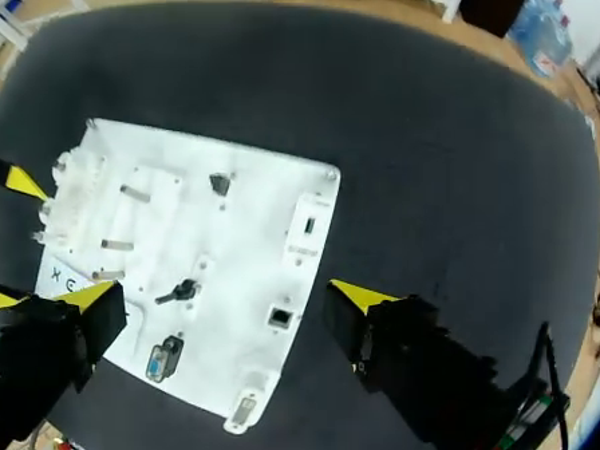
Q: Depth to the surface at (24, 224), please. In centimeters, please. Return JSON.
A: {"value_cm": 24.1}
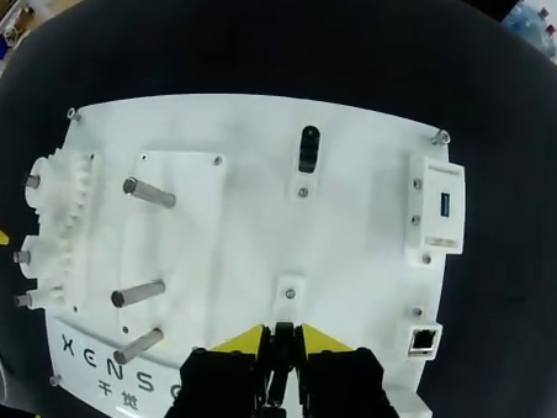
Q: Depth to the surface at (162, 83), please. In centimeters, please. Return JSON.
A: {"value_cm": 16.8}
